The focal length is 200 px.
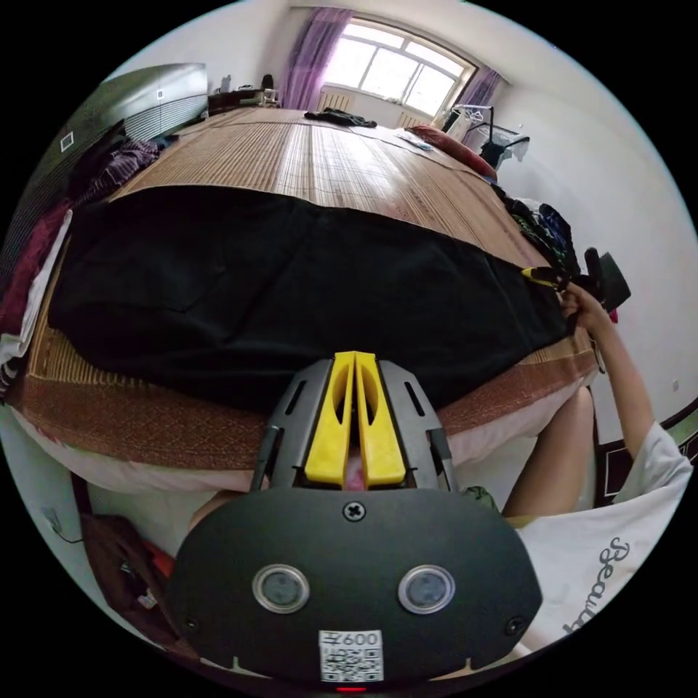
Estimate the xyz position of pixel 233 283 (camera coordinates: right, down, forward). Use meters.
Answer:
(-0.187, -0.112, 0.276)

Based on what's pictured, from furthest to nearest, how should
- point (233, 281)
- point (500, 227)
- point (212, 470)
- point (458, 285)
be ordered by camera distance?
point (500, 227) → point (458, 285) → point (233, 281) → point (212, 470)

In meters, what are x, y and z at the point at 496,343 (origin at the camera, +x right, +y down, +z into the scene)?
(0.323, -0.029, 0.400)

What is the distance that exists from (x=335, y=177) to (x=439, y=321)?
1.877 ft

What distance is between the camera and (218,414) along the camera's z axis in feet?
0.695

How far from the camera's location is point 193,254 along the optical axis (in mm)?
262

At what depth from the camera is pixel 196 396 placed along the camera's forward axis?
207 mm

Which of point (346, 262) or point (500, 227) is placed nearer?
point (346, 262)

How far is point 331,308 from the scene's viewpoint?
1.026 ft

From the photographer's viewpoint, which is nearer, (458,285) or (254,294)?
(254,294)

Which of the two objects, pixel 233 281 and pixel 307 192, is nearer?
pixel 233 281

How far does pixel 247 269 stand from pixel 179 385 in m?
0.206

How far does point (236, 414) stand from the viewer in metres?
0.219

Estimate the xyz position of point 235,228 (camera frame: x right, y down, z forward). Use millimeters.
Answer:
(-223, -239, 306)

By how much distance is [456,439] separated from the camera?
302 mm

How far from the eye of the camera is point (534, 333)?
0.495 m

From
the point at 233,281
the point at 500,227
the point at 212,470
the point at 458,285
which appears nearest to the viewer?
the point at 212,470

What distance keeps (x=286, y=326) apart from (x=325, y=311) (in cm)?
6.6

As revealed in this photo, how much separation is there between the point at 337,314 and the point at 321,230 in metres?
0.209

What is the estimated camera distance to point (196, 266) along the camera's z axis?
0.260 m

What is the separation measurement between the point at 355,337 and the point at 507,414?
0.357m

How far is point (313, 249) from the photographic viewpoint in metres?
0.352

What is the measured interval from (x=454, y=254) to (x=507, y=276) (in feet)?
0.884
